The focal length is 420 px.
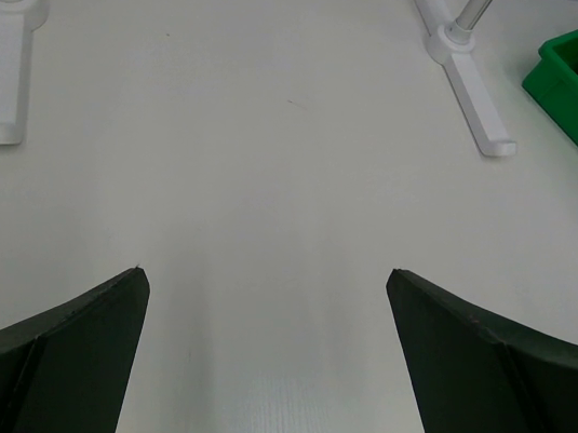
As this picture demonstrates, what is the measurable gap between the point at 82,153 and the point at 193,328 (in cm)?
19.6

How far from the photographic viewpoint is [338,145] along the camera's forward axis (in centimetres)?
46.5

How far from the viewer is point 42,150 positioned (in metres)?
0.38

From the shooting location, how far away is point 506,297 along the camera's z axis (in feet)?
1.40

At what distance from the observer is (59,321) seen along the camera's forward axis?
0.304 ft

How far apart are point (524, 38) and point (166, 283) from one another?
0.64 m

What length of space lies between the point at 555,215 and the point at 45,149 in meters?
0.55

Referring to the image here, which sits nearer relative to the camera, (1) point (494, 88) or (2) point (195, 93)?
(2) point (195, 93)

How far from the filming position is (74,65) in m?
0.43

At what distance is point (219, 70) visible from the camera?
47.5 centimetres

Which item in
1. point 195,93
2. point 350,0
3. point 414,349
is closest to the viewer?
point 414,349

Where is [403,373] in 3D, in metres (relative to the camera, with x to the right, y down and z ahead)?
(0.099, 0.137, 0.365)

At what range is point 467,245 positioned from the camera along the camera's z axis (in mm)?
445

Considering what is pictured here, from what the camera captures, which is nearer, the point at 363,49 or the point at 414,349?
the point at 414,349

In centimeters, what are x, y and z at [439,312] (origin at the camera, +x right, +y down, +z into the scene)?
(3.8, 2.5, 10.8)

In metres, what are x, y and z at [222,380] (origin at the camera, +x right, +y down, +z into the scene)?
(-0.053, 0.130, 0.327)

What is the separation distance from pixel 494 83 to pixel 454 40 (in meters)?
0.08

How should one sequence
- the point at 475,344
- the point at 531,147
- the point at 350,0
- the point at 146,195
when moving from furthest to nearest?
the point at 350,0
the point at 531,147
the point at 146,195
the point at 475,344

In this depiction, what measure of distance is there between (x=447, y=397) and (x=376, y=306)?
0.954ft

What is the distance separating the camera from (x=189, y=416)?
0.31m

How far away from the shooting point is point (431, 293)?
0.12 meters

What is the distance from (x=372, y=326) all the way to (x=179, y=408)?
0.18 meters
